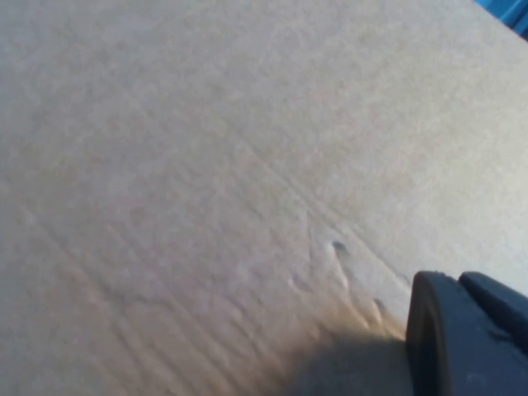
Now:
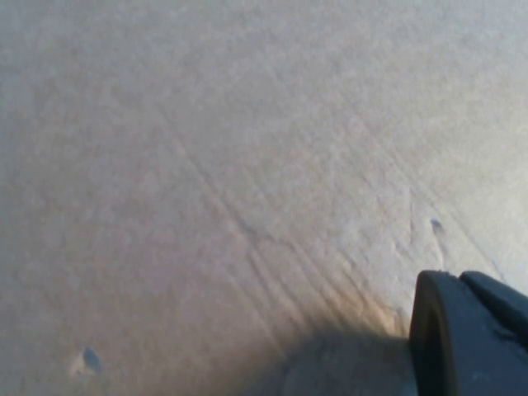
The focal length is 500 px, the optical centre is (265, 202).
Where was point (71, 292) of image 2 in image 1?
out of view
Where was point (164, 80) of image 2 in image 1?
[10, 140]
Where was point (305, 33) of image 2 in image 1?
[179, 60]
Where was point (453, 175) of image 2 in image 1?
[356, 188]
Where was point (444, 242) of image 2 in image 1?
[349, 265]
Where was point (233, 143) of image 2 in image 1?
[94, 197]
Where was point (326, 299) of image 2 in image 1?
[211, 359]
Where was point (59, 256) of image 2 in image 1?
out of view
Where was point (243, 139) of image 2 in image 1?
[108, 190]
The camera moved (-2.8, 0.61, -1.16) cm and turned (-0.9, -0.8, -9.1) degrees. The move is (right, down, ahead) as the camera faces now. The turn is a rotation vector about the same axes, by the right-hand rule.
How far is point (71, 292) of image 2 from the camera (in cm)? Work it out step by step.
In image 1: out of view, so can't triangulate
Depth ~ 9.6 cm
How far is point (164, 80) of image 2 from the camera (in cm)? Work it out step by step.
In image 1: (10, 140)
Lens distortion: small
Without the rotation = (10, 140) rotated by (0.9, 0.8, 9.1) degrees = (32, 94)
Disparity in x = 32 - 164 = -132 px
Pixels from centre = 32 - 265 = -233 px
Depth = (focal length * move right - pixels from centre * move ahead) / disparity = (500 * (-2.8) - (-233) * (-1.16)) / (-132) = (-1400 - 270.28) / (-132) = -1670.28 / (-132) = 12.7 cm
